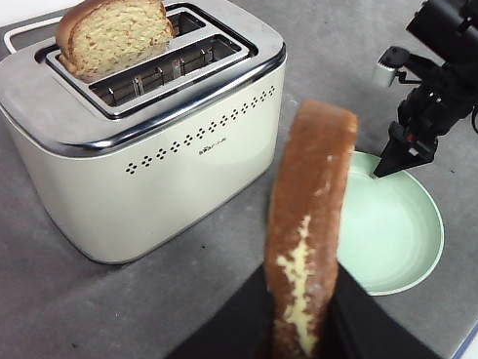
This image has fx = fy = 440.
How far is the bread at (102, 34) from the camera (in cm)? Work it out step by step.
Real size: about 10.0 cm
Edges: (61, 53), (163, 8)
Apparent size = sqrt((163 - 61)^2 + (53 - 8)^2) = 111 px
Distance from the camera = focal length * real size / apparent size = 440 * 10.0 / 111 = 39.6 cm
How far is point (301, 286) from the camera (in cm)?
8.2
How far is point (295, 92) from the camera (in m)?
0.697
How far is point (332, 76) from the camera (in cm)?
74.0
